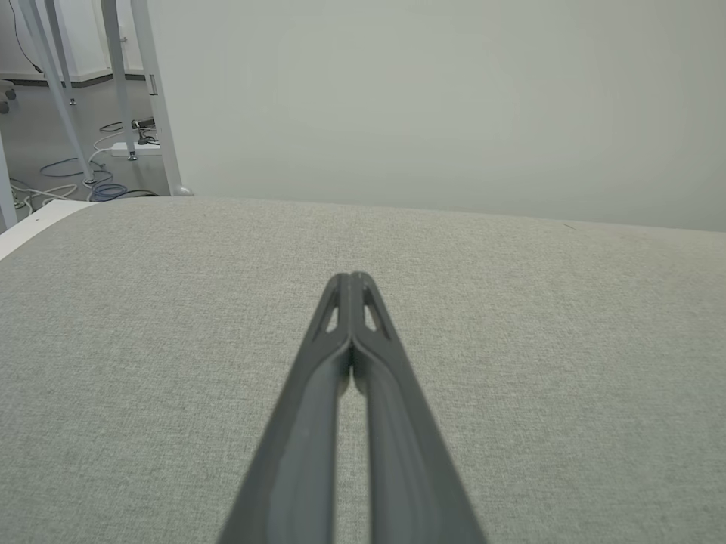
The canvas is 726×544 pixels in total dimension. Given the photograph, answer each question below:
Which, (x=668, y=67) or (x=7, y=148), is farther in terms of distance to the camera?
(x=7, y=148)

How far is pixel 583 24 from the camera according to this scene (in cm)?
52.7

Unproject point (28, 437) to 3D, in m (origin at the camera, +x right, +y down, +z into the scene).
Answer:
(-0.193, 0.097, 0.195)

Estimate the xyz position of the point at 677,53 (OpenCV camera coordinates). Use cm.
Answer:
(46.7, -32.5, 54.1)

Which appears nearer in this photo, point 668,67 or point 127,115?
point 668,67

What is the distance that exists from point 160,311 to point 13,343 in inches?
4.09

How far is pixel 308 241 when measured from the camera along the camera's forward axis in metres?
0.376

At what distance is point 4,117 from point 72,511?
2705 mm

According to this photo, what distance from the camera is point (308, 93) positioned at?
60.2 centimetres

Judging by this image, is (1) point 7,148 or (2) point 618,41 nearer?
(2) point 618,41

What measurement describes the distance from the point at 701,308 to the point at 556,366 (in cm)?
18.5

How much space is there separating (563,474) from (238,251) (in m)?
0.304

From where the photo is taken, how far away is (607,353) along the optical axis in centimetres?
28.4

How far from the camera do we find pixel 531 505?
199 millimetres

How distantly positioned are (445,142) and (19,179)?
1.580 metres

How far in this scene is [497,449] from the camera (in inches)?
8.66

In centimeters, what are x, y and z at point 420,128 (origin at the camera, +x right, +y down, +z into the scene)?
(9.8, -24.8, 62.7)

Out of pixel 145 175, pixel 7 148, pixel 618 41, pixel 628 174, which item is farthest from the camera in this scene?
pixel 7 148

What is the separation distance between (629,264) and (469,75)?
0.368 m

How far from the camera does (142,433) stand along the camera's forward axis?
8.10 inches

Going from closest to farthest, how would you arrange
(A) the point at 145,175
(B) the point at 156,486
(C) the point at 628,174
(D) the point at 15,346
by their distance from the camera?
1. (B) the point at 156,486
2. (D) the point at 15,346
3. (C) the point at 628,174
4. (A) the point at 145,175

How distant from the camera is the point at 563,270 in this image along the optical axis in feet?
1.216

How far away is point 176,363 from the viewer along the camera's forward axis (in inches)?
9.62
